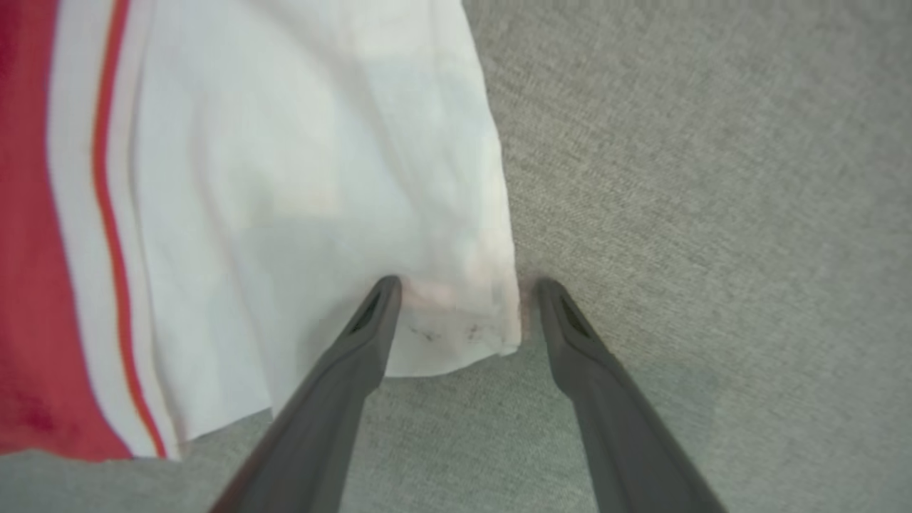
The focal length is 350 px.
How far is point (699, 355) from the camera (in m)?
0.104
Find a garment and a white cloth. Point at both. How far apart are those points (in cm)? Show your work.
Garment: pixel (251, 162), depth ~ 8.5 cm
White cloth: pixel (318, 179), depth ~ 8.7 cm
Gap in the image plane ~ 1.6 cm
Depth gap = 8.7 - 8.5 = 0.2 cm
Total distance = sqrt(gap in the image plane**2 + depth gap**2) = sqrt(1.6**2 + 0.2**2) = 1.6 cm
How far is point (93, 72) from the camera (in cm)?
7.9
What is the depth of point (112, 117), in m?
0.081
